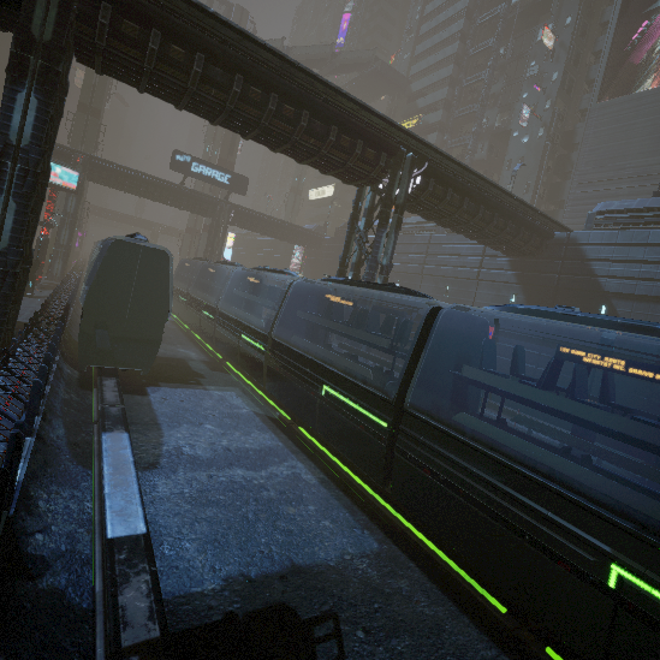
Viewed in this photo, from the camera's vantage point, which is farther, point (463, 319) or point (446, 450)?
point (463, 319)

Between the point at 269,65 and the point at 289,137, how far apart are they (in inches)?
98.1

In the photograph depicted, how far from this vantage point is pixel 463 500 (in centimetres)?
776

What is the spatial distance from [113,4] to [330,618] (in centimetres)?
1646

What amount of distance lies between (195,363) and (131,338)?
8.11 m

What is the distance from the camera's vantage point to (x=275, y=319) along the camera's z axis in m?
16.6

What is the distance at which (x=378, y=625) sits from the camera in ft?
23.3

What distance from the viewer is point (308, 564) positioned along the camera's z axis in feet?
27.1

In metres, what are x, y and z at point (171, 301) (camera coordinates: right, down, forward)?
(-14.79, -2.79, 36.43)

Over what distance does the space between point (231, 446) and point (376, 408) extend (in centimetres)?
548

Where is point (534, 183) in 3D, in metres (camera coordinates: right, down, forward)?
(21.73, -15.63, 39.38)

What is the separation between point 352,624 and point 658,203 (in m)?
25.3

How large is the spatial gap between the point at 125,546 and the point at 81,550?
126cm

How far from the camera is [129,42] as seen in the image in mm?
11597

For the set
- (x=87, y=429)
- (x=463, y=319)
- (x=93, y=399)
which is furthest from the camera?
(x=93, y=399)

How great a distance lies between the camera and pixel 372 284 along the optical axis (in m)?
13.0

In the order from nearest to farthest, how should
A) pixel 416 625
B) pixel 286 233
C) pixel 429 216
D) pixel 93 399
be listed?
pixel 416 625 → pixel 93 399 → pixel 429 216 → pixel 286 233

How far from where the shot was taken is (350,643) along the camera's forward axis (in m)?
6.61

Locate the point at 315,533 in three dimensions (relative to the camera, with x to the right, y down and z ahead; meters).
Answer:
(-0.32, 4.76, 9.34)

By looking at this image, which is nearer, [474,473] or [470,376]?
[474,473]

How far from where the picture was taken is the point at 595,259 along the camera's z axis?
869 inches

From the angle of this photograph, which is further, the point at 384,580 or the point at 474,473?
the point at 384,580

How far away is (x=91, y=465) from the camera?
999 cm
